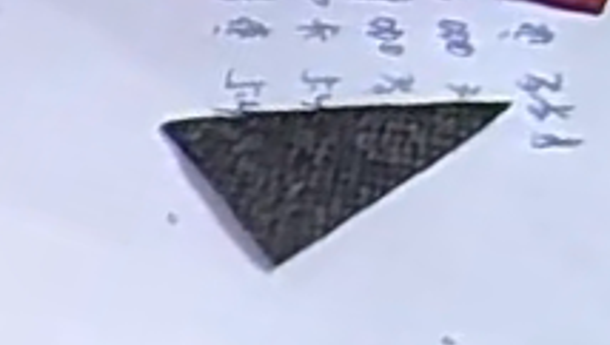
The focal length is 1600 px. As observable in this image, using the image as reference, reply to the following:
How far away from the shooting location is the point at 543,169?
0.616 ft

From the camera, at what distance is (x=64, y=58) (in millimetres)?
199

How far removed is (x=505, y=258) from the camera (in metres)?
0.182

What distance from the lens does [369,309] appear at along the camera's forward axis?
0.179 metres

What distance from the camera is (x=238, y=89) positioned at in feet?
0.636

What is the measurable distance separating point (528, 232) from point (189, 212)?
0.038 meters

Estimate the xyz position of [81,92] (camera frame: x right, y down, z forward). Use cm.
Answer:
(-2.7, -1.0, 19.5)

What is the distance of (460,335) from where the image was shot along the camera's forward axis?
0.579ft

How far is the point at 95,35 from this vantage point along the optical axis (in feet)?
0.659

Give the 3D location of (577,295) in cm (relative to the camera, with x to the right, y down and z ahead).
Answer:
(3.0, 1.4, 17.9)

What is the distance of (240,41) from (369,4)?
0.017 meters

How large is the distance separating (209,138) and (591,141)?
0.145ft

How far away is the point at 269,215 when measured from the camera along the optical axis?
18.3 cm

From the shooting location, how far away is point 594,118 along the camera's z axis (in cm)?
19.1

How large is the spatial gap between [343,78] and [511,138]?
21mm

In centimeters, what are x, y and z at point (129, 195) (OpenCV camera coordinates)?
(-2.0, 0.3, 18.7)

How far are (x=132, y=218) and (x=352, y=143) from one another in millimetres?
27

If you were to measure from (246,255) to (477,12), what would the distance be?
4.5cm
